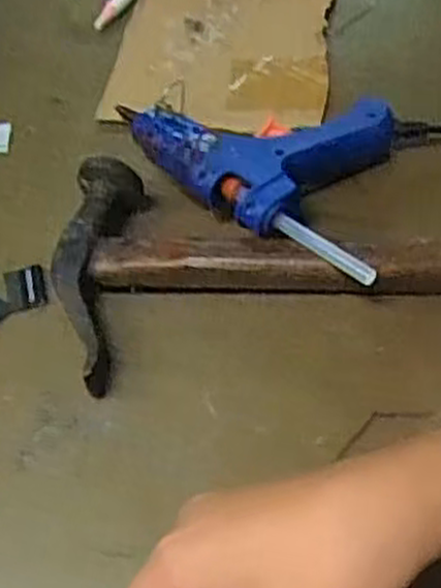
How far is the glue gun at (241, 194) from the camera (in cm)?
41.3
